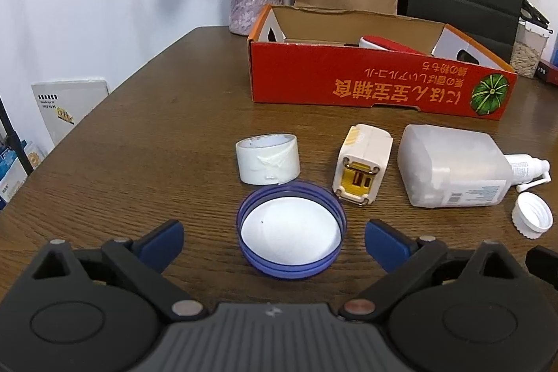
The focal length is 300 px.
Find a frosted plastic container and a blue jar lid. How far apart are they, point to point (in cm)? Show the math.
Frosted plastic container: pixel (446, 166), depth ≈ 17.6 cm
Blue jar lid: pixel (312, 232), depth ≈ 17.1 cm
Gap in the image plane ≈ 10.1 cm
Depth gap = 17.6 - 17.1 = 0.5 cm
Distance = √(gap in the image plane² + depth gap²) = √(10.1² + 0.5²) = 10.1 cm
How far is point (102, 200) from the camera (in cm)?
20.2
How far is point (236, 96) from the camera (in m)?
0.332
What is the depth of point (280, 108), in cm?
31.0
